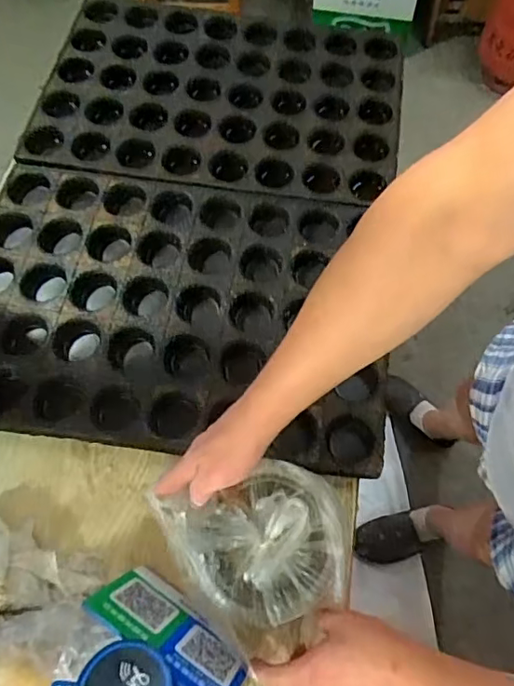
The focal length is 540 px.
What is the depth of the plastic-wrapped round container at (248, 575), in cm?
57.8
